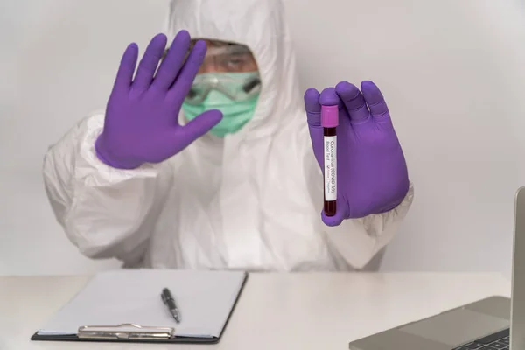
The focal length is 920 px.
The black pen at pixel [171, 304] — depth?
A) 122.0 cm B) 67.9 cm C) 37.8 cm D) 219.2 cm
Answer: A) 122.0 cm
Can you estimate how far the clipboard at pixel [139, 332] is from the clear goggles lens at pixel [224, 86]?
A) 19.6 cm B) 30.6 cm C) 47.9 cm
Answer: C) 47.9 cm
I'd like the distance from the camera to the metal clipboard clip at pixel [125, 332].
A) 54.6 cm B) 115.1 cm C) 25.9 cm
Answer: B) 115.1 cm
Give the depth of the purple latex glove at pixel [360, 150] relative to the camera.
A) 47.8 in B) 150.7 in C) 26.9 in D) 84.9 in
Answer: A) 47.8 in
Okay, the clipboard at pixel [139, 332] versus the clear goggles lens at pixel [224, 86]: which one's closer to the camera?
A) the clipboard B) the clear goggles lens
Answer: A) the clipboard
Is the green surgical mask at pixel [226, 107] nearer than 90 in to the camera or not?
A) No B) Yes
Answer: B) Yes
